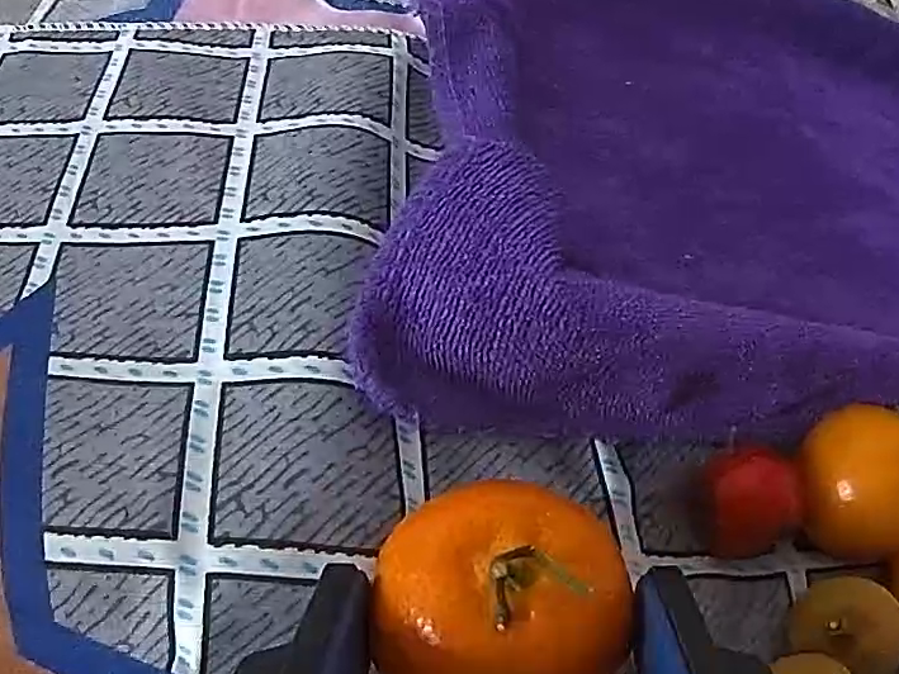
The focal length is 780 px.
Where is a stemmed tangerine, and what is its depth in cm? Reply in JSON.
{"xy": [477, 673], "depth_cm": 9.9}
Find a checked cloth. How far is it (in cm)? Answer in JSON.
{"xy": [6, 217], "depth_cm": 15.3}
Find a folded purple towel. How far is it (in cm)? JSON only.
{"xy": [769, 179], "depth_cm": 23.5}
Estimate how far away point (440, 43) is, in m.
0.171
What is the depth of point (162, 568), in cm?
12.0
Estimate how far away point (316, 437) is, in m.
0.140
